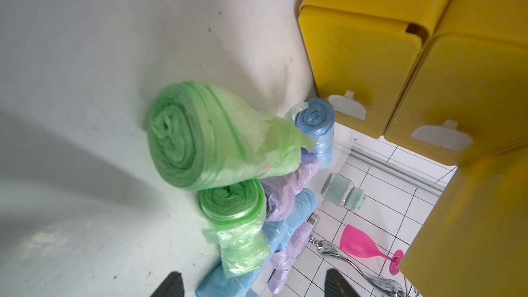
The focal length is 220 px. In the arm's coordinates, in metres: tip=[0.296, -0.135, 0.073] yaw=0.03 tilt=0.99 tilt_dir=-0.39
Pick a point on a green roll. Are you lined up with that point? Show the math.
Green roll: pixel (233, 206)
Spot straight below the gripper: (167, 210)
Offset right in the image ≈ 0.025 m
Offset up in the image ≈ -0.007 m
Image right, in the arm's axes = (cos(yaw), sin(yaw)) = (cos(0.03), sin(0.03)) = (1.000, 0.030)
Image up, in the arm's axes = (-sin(yaw), cos(yaw)) = (-0.030, 1.000)
Move = offset right × image right + offset up × image up = 0.025 × (1.000, 0.030) + (-0.007) × (-0.030, 1.000) = (0.025, -0.006) m
Target = tip + move = (0.296, -0.135) + (0.025, -0.006) = (0.321, -0.141) m
Length of the move = √(0.025² + (-0.006)²) = 0.026 m
Lined up (within 0.02 m)? 0.026 ≥ 0.02, so no
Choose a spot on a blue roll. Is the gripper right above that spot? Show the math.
Blue roll: pixel (314, 121)
Spot straight below the gripper: (167, 210)
Offset right in the image ≈ 0.152 m
Offset up in the image ≈ -0.032 m, ignoring height (the point only appears above the landing spot because of the viewpoint)
Image right, in the arm's axes = (cos(yaw), sin(yaw)) = (cos(0.03), sin(0.03)) = (1.000, 0.030)
Image up, in the arm's axes = (-sin(yaw), cos(yaw)) = (-0.030, 1.000)
Move = offset right × image right + offset up × image up = 0.152 × (1.000, 0.030) + (-0.032) × (-0.030, 1.000) = (0.153, -0.027) m
Target = tip + move = (0.296, -0.135) + (0.153, -0.027) = (0.449, -0.162) m
Length of the move = √(0.153² + (-0.027)²) = 0.155 m
Lined up (within 0.02 m)? 0.155 ≥ 0.02, so no
